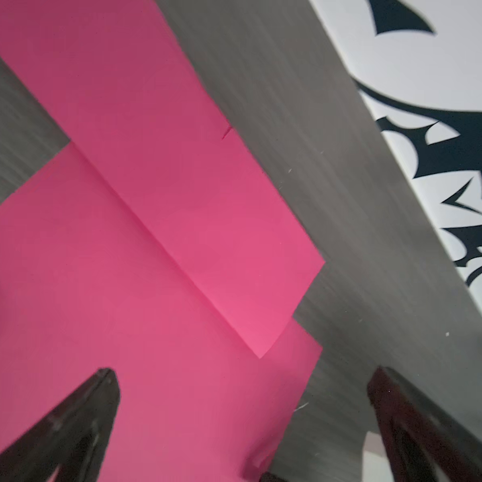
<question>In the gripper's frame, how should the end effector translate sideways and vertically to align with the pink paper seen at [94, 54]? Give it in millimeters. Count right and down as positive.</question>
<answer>[-97, -106]</answer>
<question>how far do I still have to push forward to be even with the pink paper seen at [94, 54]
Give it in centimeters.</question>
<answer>14.9</answer>
